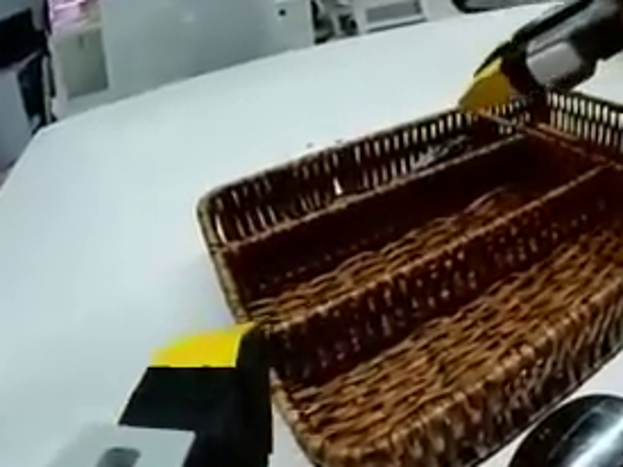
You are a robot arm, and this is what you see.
- Which of the point at (381, 3) or the point at (621, 39) is the shorter distance from the camera?
- The point at (621, 39)
- Which one's nearer, the point at (241, 289) or the wicker tray at (474, 261)?
- The wicker tray at (474, 261)
- what is distance between the point at (474, 239) and the point at (241, 289)
(in centimeters)
- 15 cm
- Which is at a greater distance from the camera, the point at (474, 239) or the point at (479, 409)?
- The point at (474, 239)
- Quick one: depth of the point at (601, 266) (centimeters)?
- 25 cm
- What depth would a depth sensor at the camera report for the point at (343, 325) (centimeters)?
- 24 cm
- From the point at (381, 3), how far is the wicker tray at (474, 261) (centimeters)?
- 253 cm
